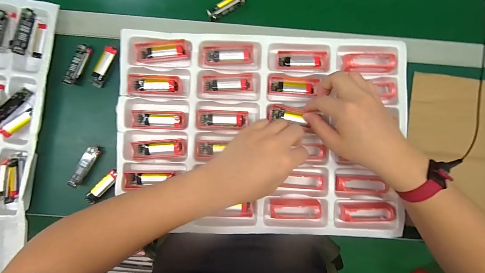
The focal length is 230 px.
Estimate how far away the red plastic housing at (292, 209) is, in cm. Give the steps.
Opposite edges: (270, 208), (321, 208)
Actual size: about 8.1 cm
Apparent size = 321 - 270 = 51 px
Distance = focal length * actual size / apparent size = 230 * 8.1 / 51 = 36.5 cm
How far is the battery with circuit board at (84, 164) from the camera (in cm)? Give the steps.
Opposite edges: (97, 146), (70, 186)
Actual size: about 7.7 cm
Apparent size = sqrt((97 - 70)^2 + (186 - 146)^2) = 48 px
Distance = focal length * actual size / apparent size = 230 * 7.7 / 48 = 36.9 cm
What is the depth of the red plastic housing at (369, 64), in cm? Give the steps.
Opposite edges: (342, 62), (396, 62)
Actual size: about 8.8 cm
Apparent size = 396 - 342 = 54 px
Distance = focal length * actual size / apparent size = 230 * 8.8 / 54 = 37.5 cm
